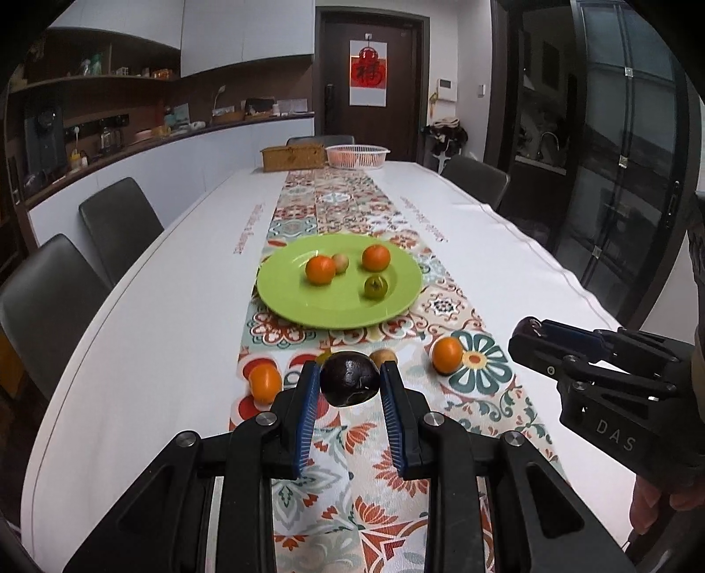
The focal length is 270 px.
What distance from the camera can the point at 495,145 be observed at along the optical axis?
1568 millimetres

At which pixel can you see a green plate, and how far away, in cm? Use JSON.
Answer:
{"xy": [309, 308], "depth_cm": 31.9}

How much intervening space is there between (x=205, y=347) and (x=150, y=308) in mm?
149

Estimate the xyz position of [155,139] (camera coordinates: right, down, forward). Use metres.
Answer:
(-1.318, -1.090, 1.244)

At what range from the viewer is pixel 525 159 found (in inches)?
65.82

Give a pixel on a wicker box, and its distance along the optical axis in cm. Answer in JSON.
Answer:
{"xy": [292, 158], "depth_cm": 97.4}

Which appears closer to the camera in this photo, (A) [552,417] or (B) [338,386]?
(B) [338,386]

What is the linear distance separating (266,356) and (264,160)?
972mm

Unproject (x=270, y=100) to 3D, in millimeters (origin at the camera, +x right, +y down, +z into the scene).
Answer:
(-634, -1593, 1672)

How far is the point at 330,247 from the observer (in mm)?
429

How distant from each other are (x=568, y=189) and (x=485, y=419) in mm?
1551

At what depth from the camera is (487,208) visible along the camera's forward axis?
2.189 feet

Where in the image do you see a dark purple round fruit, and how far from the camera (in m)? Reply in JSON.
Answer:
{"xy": [350, 379], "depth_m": 0.115}

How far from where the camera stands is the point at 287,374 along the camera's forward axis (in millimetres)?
256

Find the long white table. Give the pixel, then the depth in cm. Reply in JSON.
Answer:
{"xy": [155, 308], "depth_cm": 32.9}

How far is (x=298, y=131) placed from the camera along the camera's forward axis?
170.1 cm

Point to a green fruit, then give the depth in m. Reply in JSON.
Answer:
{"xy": [376, 287], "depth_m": 0.327}

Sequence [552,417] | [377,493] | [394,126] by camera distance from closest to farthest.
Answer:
[377,493], [552,417], [394,126]

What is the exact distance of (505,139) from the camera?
5.013 feet

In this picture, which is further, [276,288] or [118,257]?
[118,257]

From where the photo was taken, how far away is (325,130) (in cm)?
208.6

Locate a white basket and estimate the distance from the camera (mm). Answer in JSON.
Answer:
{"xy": [356, 156], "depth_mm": 967}

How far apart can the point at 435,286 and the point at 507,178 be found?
54.4 centimetres
